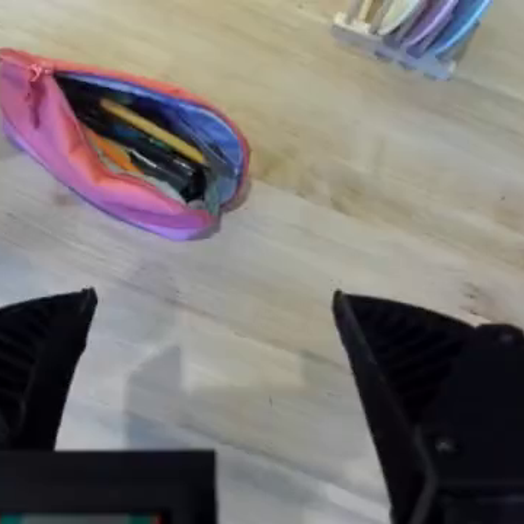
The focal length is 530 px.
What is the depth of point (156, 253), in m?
0.468
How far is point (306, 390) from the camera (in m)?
0.451
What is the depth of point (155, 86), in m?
0.407
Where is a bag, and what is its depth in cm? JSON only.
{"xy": [146, 150], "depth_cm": 45.8}
